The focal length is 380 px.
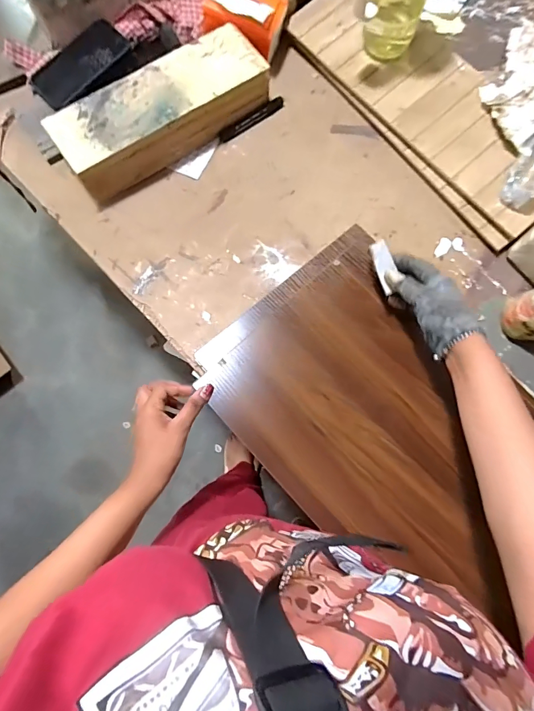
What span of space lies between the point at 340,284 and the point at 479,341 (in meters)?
0.213

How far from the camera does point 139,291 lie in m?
0.574

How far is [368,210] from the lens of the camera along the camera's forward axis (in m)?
0.627

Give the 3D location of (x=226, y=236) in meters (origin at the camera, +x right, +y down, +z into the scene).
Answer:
(-0.065, -0.191, 0.609)

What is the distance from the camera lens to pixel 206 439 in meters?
1.375

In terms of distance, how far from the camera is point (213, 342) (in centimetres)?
52.1

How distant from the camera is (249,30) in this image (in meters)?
0.596

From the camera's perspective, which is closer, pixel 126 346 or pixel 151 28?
pixel 151 28

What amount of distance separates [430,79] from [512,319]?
0.420 metres

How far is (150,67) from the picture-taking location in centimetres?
57.8

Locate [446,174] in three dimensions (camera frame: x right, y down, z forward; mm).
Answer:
(288, -291, 609)

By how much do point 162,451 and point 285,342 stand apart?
0.708 ft

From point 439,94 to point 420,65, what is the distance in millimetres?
63

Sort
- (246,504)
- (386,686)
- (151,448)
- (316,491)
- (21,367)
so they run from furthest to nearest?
(21,367) > (246,504) > (316,491) > (151,448) > (386,686)

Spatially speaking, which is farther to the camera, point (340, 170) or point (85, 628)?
point (340, 170)

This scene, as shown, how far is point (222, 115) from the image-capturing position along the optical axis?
2.002 feet

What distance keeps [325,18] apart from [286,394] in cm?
66.6

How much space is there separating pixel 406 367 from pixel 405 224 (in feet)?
0.848

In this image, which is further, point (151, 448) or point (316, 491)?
point (316, 491)

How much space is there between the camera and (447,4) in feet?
2.224

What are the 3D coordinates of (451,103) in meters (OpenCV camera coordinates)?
(0.303, -0.414, 0.622)

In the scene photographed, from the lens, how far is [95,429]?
150.7cm

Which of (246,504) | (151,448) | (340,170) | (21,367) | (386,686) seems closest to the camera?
(386,686)
